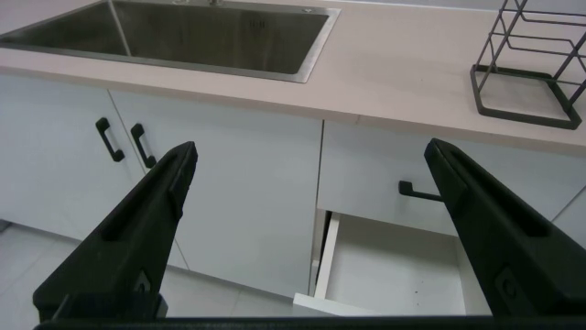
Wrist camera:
Question: Need depth of point x=444, y=230 from the camera.
Answer: About 55.0 centimetres.

Question: Roughly how much farther back than point x=469, y=128 is point x=391, y=242?
Answer: 34.4 centimetres, approximately.

Question: Tell me how far into the scene point x=402, y=145 sits, measured from the camera.
Answer: Approximately 45.3 centimetres.

Question: Estimate the distance that separates point x=469, y=128 and point x=534, y=237.
Answer: The distance is about 36.8 centimetres.

Question: dist point x=15, y=296 to point x=444, y=230?
Answer: The distance is about 134.9 centimetres.

Question: how far is it point x=452, y=153 to point x=391, y=242
Answer: About 67.7 centimetres.

Question: Tell me if point x=452, y=153 is beyond 30 centimetres from the camera.
Answer: No.

Question: what is distance of point x=15, y=296 to the camera
Answer: 101.2 centimetres.

